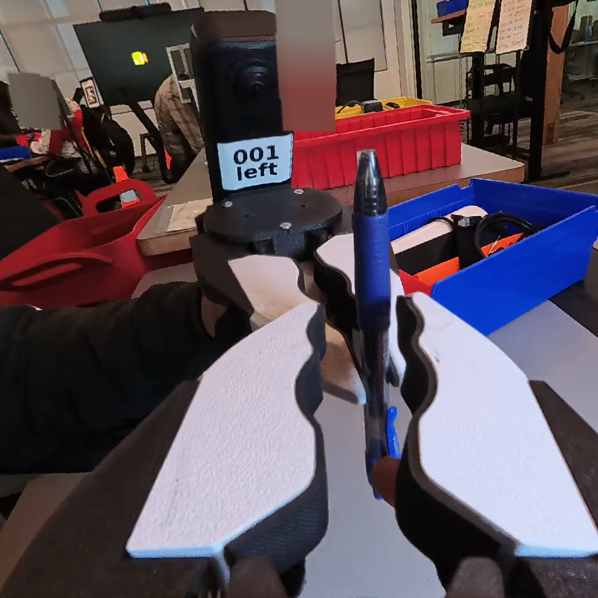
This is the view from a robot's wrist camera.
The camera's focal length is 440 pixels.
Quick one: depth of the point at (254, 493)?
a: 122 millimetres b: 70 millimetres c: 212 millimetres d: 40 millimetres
b
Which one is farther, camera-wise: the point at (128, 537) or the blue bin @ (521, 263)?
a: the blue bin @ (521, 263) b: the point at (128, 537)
a
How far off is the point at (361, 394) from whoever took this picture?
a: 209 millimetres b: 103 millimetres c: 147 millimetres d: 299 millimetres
c
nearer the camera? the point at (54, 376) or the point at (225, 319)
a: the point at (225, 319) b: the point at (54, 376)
a
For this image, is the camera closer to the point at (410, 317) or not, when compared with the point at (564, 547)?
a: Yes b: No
b
